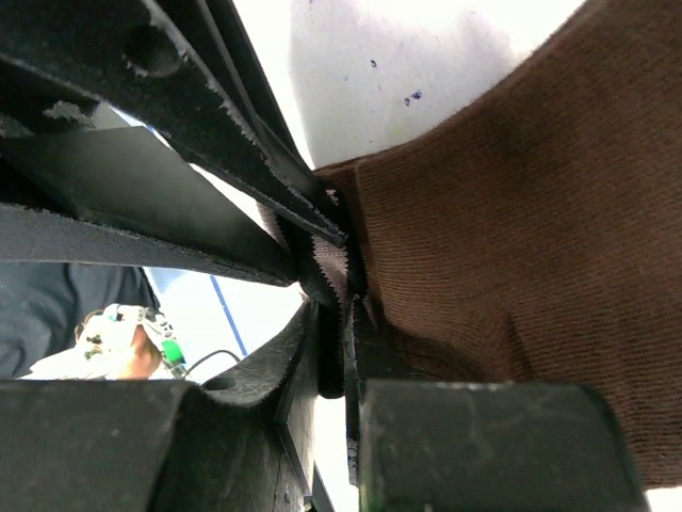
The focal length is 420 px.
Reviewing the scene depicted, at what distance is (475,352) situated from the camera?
102 mm

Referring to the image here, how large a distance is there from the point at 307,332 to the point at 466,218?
0.048 m

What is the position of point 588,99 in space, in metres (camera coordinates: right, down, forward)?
(0.039, -0.025, 0.068)

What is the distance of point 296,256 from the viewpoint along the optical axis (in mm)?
138

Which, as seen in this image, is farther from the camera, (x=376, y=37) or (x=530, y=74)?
(x=376, y=37)

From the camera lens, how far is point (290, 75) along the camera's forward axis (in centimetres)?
14.6

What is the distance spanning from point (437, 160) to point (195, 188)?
0.242 ft

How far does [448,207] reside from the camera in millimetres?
94

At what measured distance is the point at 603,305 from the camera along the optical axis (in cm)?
7.5

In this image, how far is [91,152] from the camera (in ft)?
0.320

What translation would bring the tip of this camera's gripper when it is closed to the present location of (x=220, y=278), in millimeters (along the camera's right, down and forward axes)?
(-93, 1, 169)

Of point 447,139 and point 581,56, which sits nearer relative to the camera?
point 581,56

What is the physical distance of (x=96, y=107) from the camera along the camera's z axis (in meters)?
0.112

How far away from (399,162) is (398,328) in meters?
0.049

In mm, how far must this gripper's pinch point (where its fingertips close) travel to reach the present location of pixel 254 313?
149

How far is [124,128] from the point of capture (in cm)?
11.6

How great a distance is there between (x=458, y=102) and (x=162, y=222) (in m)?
0.076

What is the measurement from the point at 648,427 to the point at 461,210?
0.053m

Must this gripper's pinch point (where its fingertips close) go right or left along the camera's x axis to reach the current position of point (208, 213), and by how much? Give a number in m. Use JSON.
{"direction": "left", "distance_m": 0.036}

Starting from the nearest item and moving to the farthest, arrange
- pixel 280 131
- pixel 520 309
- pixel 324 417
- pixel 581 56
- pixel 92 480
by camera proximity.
pixel 92 480, pixel 581 56, pixel 520 309, pixel 280 131, pixel 324 417

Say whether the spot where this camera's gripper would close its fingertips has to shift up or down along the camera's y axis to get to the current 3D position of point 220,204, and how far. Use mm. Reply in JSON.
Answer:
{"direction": "up", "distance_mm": 34}

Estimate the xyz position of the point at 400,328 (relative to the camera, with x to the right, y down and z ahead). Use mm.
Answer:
(15, 21, 121)

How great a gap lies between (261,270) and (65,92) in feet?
0.217

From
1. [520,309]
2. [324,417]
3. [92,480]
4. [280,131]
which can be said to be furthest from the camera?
[324,417]

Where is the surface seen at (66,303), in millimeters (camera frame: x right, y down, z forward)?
(-641, 112, 938)

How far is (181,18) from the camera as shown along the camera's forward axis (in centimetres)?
7.8

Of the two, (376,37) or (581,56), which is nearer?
(581,56)
